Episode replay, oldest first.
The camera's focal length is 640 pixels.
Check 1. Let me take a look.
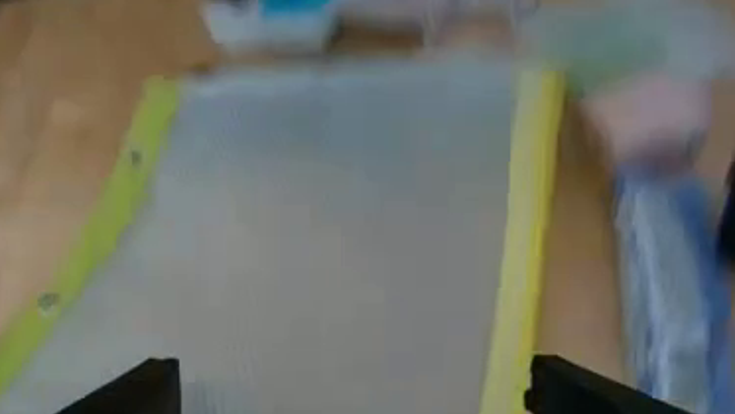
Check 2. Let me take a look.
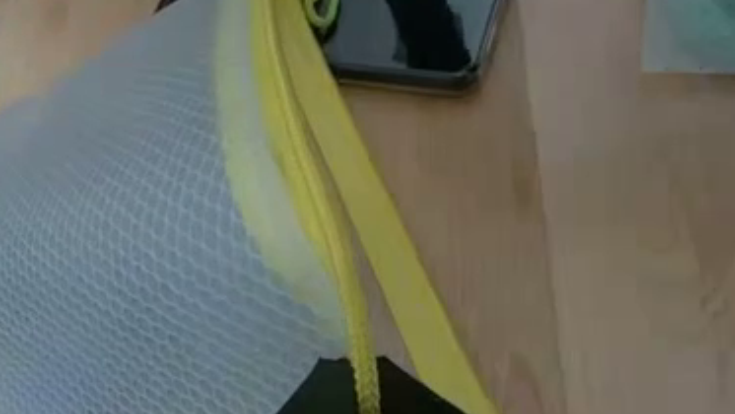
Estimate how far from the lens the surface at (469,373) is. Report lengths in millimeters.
201mm
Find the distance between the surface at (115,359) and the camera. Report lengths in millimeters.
181mm
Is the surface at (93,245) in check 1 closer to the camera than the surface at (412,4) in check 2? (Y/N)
N
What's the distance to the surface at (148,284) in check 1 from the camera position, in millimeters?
324mm
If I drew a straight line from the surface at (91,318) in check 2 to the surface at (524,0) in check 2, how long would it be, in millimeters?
208mm
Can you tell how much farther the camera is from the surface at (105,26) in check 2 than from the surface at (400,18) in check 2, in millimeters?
44mm
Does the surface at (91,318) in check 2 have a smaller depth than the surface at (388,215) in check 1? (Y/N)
Y
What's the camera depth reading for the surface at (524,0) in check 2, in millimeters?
276mm
